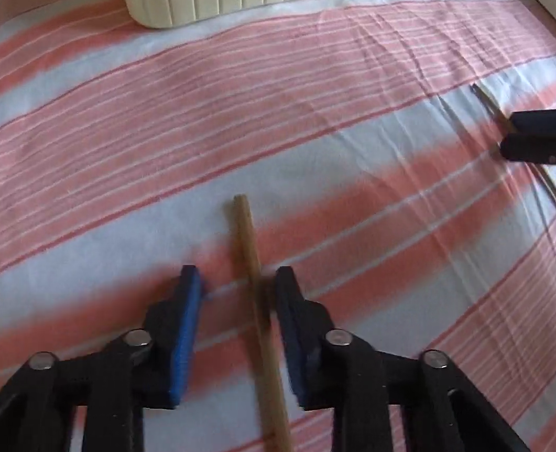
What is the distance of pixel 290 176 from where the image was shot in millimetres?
137

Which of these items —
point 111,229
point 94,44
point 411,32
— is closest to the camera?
point 111,229

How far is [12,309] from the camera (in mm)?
103

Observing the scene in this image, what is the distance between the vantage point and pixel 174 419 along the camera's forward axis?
0.343 feet

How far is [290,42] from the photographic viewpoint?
0.159 m

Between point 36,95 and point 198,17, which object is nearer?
point 36,95

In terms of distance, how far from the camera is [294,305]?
0.097 metres

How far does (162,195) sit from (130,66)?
7.8 centimetres

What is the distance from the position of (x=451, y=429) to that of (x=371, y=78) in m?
0.164

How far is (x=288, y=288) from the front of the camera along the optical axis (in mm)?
105

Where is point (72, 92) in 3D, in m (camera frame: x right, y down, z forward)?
(-0.107, -0.069, 0.134)

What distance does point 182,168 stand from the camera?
5.17 inches

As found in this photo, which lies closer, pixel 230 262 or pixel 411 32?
pixel 230 262

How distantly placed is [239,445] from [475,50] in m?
0.284

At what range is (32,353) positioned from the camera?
0.330 ft

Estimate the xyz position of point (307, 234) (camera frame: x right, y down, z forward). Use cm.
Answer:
(1.2, 0.3, 13.1)

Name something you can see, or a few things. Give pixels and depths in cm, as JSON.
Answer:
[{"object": "chopstick", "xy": [263, 350], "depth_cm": 11.7}]

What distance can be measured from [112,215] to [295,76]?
111 mm
